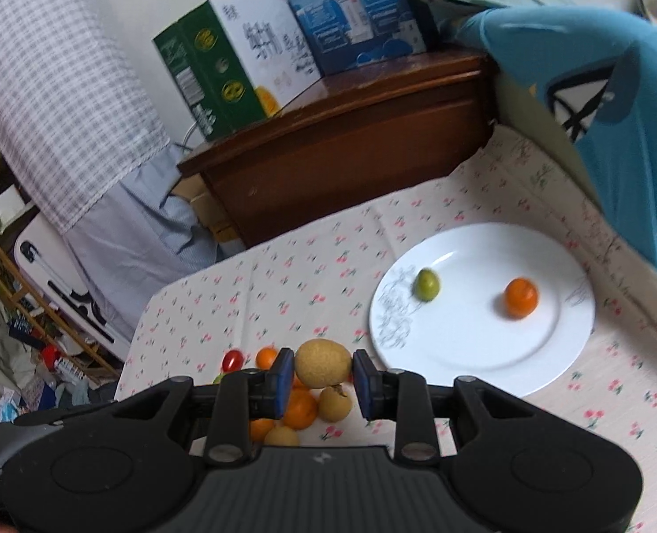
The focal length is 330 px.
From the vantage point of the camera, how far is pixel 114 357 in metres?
0.849

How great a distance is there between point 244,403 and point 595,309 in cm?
27.6

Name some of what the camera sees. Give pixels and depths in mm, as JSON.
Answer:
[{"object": "orange", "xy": [520, 298], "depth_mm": 228}, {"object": "white plate", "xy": [458, 349], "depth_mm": 246}, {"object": "green fruit", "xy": [427, 285], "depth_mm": 287}]

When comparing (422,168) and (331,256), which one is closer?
(331,256)

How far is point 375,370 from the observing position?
113 millimetres

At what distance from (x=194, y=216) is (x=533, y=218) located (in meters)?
0.656

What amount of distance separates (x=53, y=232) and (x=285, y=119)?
72.6 centimetres

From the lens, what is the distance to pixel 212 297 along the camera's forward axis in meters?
0.444

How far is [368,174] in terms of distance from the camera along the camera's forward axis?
0.466 metres

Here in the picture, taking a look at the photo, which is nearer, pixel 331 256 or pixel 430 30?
pixel 331 256

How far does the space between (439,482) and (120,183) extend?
29.15 inches

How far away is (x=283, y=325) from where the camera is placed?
351mm

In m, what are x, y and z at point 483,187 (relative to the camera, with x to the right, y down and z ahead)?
(0.196, -0.101, 0.377)

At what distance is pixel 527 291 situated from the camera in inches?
8.93

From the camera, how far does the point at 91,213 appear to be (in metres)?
0.577

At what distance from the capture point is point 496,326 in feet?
0.807

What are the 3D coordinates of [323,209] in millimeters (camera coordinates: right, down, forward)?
(-7, -90, 512)
